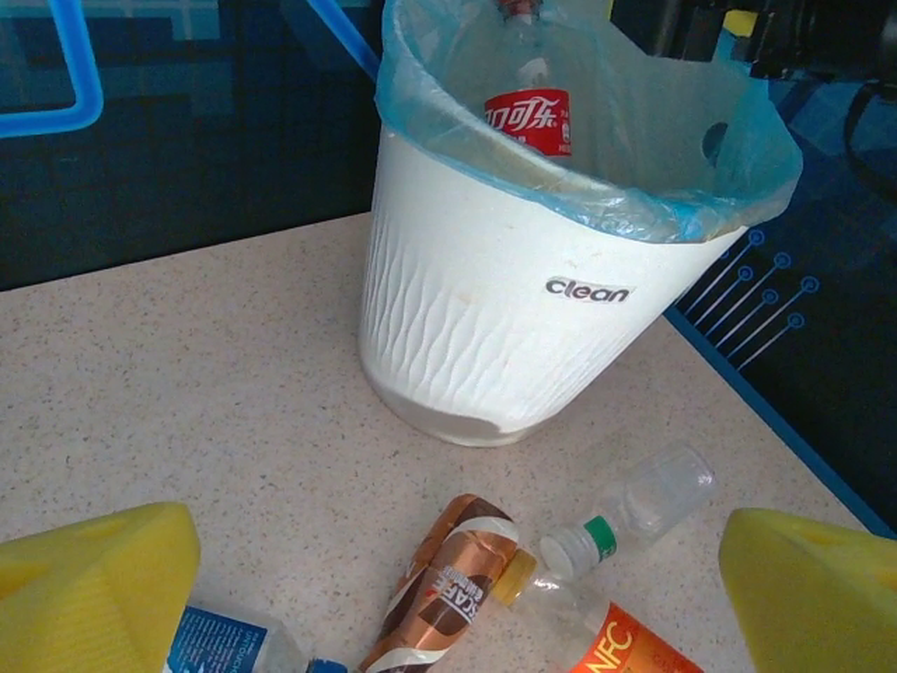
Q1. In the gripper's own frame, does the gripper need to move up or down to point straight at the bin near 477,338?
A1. down

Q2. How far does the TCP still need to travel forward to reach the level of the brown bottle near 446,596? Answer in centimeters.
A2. 17.2 cm

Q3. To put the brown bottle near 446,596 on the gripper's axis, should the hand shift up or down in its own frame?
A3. down

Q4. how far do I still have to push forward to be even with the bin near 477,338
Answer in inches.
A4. 10.0 in

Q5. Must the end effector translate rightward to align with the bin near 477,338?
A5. yes

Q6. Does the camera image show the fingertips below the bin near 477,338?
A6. yes

